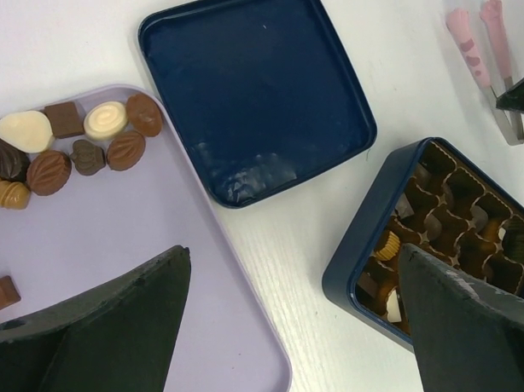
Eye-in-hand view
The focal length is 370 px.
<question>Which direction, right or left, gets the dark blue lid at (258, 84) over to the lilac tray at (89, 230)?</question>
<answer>Left</answer>
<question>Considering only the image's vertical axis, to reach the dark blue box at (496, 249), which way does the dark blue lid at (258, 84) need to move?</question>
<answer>Down</answer>
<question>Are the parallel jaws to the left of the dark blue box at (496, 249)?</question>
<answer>Yes</answer>
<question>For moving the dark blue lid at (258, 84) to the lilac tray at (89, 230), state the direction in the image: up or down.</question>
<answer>Down</answer>
